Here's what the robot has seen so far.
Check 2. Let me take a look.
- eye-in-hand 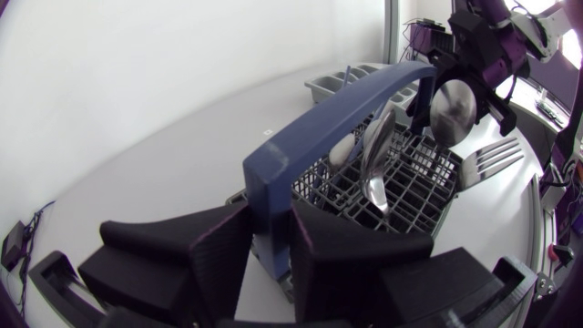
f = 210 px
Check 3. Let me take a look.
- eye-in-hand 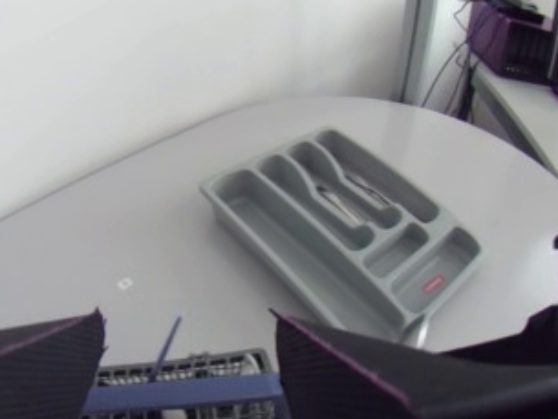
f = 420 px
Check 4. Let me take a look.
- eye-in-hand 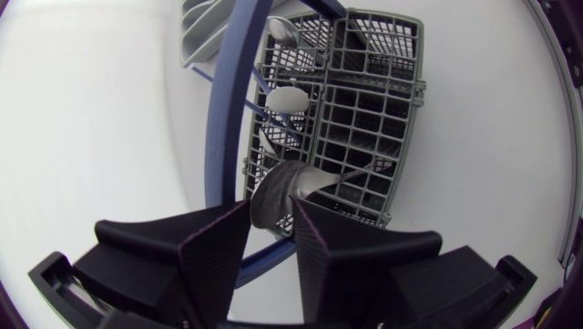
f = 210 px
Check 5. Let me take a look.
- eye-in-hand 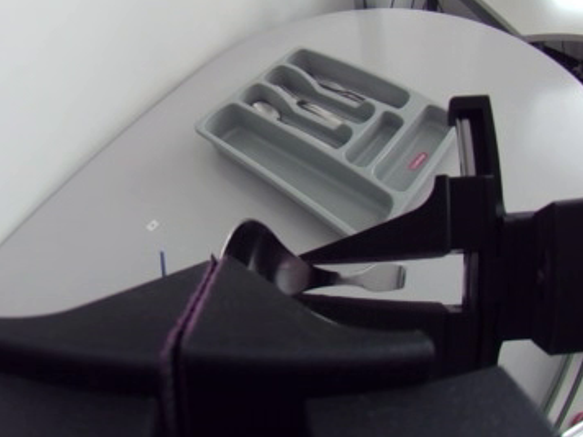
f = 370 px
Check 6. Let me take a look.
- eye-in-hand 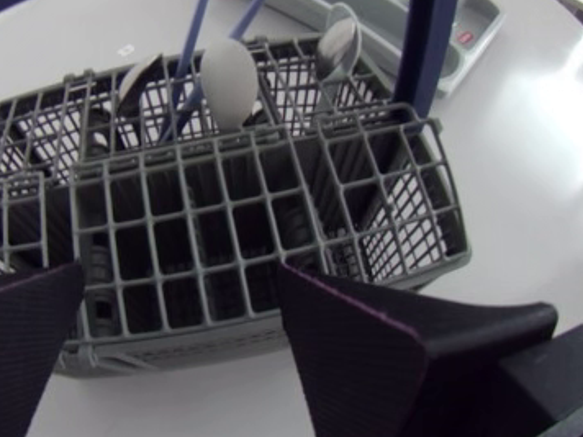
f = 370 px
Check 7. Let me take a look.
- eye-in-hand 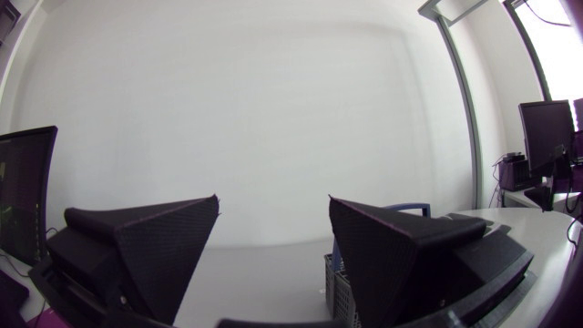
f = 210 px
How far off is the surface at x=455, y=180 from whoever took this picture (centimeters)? From the lens, the surface at x=455, y=180 is about 96.3 centimeters away.
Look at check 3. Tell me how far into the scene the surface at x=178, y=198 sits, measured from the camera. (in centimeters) As far as I can tell, the surface at x=178, y=198 is 66.8 centimeters from the camera.
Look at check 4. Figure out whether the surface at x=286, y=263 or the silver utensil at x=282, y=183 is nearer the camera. Looking at the silver utensil at x=282, y=183 and the surface at x=286, y=263, the camera sits closer to the silver utensil at x=282, y=183.
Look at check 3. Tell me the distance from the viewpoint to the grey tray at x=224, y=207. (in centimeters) The grey tray at x=224, y=207 appears at a camera distance of 57.1 centimeters.
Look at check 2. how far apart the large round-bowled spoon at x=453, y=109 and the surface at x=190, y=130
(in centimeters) As the crow flies, the large round-bowled spoon at x=453, y=109 to the surface at x=190, y=130 is 55.2 centimeters.
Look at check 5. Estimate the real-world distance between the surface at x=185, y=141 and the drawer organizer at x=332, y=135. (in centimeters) The direct distance between the surface at x=185, y=141 and the drawer organizer at x=332, y=135 works out to 27.7 centimeters.
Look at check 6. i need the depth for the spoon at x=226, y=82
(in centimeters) The image puts the spoon at x=226, y=82 at a depth of 14.6 centimeters.
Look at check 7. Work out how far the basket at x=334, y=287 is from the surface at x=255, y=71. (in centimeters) The Euclidean distance from the basket at x=334, y=287 to the surface at x=255, y=71 measures 83.8 centimeters.
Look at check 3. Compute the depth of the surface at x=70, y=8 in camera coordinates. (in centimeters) Relative to the camera, the surface at x=70, y=8 sits at a depth of 52.9 centimeters.
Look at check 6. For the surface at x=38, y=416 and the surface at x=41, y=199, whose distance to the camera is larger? Of the surface at x=38, y=416 and the surface at x=41, y=199, the more distant from the viewpoint is the surface at x=38, y=416.
